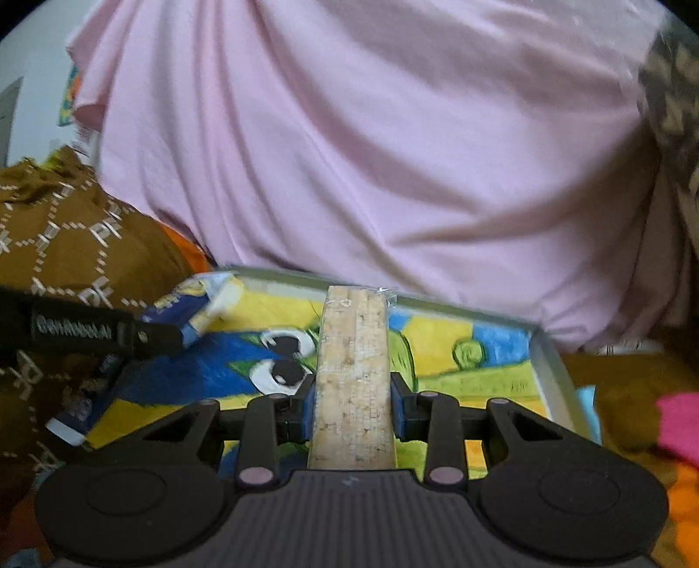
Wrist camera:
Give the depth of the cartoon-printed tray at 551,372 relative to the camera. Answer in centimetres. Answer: 26.0cm
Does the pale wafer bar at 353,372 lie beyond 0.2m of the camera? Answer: no
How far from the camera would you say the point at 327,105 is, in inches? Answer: 11.9in
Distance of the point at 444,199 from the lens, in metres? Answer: 0.300m
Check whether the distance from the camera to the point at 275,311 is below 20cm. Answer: no
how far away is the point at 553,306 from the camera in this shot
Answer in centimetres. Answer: 29.9cm
